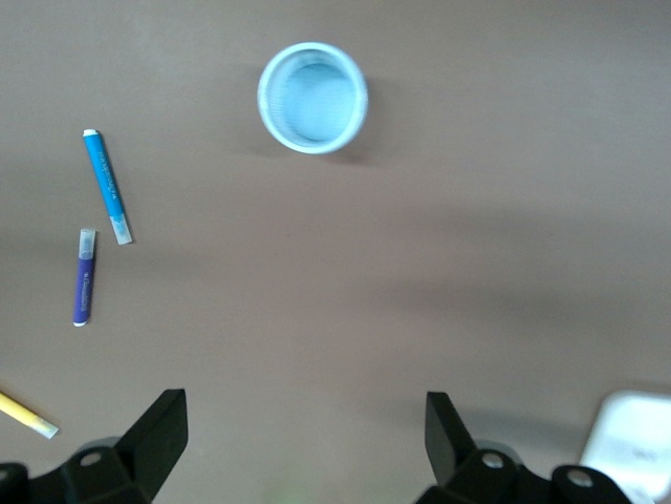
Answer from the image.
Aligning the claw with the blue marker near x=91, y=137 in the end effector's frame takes 258 millimetres left and 155 millimetres up.
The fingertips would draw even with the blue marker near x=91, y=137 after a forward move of 301 millimetres.
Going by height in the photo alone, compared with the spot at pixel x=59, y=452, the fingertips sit higher.
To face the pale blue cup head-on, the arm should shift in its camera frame up.
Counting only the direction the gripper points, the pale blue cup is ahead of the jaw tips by 289 millimetres.
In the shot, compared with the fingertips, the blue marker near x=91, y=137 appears higher.
